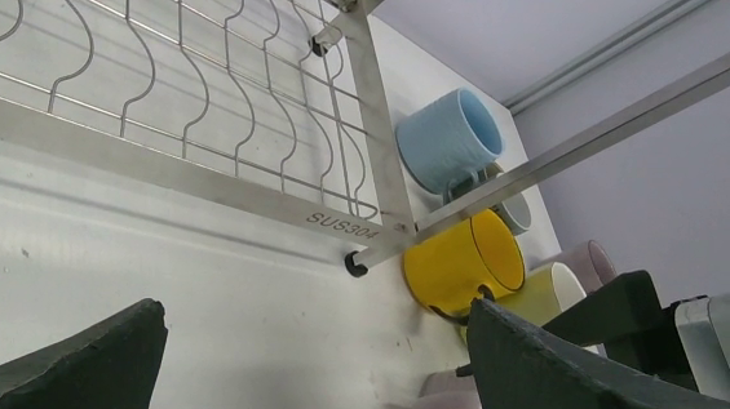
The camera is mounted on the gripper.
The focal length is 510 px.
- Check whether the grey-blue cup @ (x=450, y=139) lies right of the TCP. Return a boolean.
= True
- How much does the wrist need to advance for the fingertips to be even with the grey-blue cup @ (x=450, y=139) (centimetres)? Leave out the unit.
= 36.3
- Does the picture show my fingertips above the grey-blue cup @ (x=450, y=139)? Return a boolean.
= False
